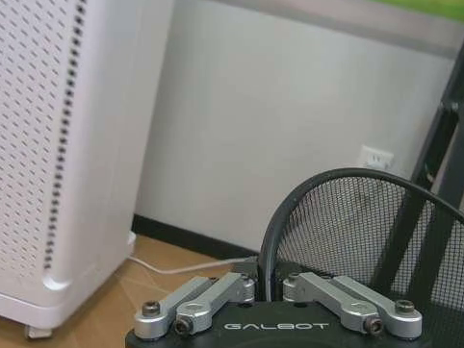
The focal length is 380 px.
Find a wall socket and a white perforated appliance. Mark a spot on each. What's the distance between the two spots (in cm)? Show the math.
Wall socket: pixel (379, 160), depth ≈ 98.7 cm
White perforated appliance: pixel (52, 32), depth ≈ 50.8 cm
Difference across the image ≈ 62.8 cm
Depth difference = 98.7 − 50.8 = 47.9 cm
Total distance = √(difference across the image² + depth difference²) = √(62.8² + 47.9²) = 79.0 cm
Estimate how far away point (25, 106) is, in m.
0.539
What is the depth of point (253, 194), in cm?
107.6
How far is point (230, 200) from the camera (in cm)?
109.1
